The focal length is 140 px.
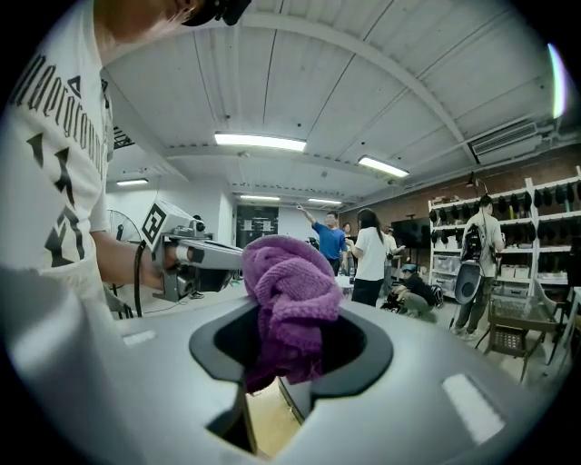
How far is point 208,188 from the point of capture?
3.490 metres

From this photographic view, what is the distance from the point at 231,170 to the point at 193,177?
1269 millimetres

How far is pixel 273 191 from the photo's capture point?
473.5cm

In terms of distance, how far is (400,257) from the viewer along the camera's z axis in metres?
3.503

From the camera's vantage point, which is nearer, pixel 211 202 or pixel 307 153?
pixel 307 153

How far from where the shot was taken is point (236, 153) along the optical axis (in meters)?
2.238

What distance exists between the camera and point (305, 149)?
251.2 centimetres

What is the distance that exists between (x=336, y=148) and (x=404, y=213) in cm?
309.7

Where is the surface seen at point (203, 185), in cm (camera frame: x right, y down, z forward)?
(-258.0, -122.5, 345.7)

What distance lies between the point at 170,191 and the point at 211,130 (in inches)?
106.15

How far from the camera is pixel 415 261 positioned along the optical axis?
115.49 inches

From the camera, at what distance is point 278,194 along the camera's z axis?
4777 millimetres

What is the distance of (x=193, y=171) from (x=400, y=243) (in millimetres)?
6203

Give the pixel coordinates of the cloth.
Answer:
(291, 299)

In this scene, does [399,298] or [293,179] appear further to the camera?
[293,179]

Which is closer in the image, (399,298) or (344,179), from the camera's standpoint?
(399,298)

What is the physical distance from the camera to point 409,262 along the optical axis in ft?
9.960

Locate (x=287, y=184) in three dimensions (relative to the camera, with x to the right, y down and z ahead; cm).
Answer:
(-18.4, -146.2, 449.1)
